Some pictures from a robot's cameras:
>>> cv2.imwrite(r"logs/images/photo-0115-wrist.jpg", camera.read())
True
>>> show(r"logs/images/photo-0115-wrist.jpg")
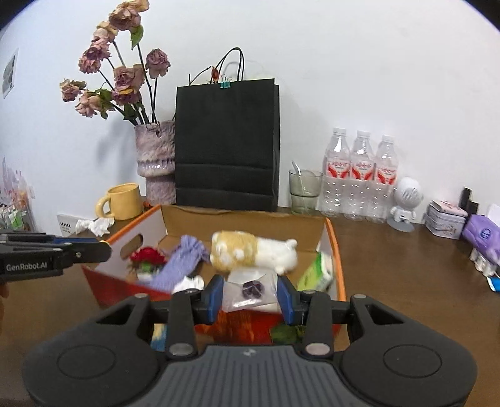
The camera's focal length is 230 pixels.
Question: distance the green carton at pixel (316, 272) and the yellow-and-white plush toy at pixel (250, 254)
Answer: I get 4 inches.

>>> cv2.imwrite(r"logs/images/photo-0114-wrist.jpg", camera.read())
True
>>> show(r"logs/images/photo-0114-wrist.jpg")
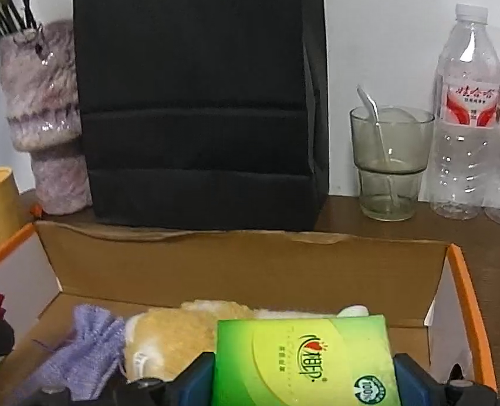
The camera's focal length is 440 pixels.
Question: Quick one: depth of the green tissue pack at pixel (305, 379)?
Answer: Depth: 4 inches.

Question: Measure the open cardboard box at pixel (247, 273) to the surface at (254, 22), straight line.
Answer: They're about 8 inches apart.

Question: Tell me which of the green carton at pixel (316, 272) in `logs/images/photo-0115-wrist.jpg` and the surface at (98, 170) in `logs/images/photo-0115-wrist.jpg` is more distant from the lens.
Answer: The surface at (98, 170) in `logs/images/photo-0115-wrist.jpg` is farther.

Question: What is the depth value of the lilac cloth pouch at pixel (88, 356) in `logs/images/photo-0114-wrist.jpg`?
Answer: I'd estimate 10 inches.

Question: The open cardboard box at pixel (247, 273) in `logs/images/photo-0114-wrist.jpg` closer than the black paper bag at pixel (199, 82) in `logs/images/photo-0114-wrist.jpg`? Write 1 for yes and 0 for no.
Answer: 1

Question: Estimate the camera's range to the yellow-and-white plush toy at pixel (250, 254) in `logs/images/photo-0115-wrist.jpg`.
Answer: Depth: 12 inches.

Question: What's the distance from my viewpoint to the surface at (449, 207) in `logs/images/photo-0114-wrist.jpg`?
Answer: Somewhere near 17 inches.

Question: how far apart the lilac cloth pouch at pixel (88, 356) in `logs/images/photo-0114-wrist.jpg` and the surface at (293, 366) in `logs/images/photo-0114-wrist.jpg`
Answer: approx 7 inches

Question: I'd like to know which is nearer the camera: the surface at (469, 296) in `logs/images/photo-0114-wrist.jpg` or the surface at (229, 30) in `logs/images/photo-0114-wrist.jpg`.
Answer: The surface at (469, 296) in `logs/images/photo-0114-wrist.jpg` is nearer the lens.

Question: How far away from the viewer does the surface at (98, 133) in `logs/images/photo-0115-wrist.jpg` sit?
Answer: It's roughly 28 inches from the lens.

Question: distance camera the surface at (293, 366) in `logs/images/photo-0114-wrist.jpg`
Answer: Approximately 5 inches.

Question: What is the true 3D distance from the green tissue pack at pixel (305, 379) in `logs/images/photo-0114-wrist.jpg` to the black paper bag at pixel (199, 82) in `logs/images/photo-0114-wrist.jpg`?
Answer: Estimated: 13 inches.

